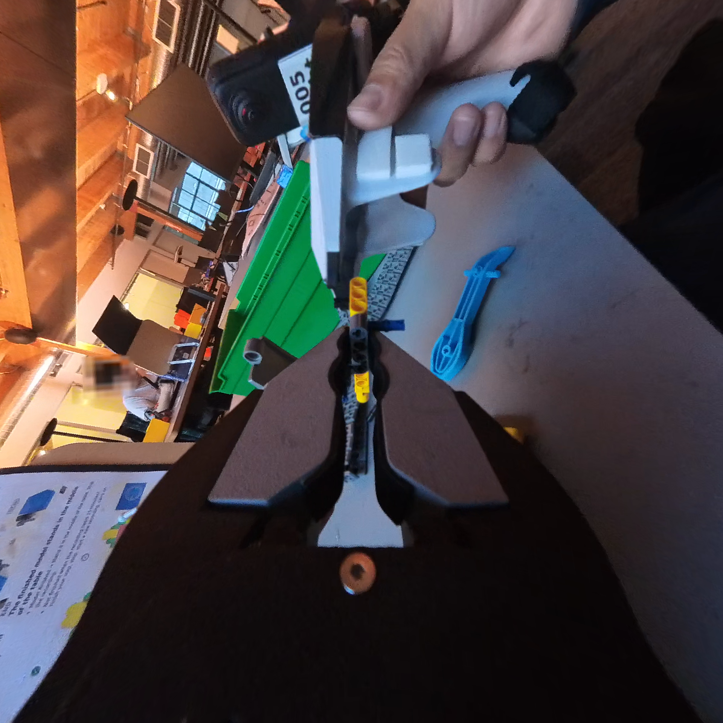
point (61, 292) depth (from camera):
4.871 m.
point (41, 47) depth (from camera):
2.673 m.
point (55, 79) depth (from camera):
2.868 m.
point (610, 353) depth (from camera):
0.134 m.
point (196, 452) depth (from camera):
0.075 m.
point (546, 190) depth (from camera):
0.191 m.
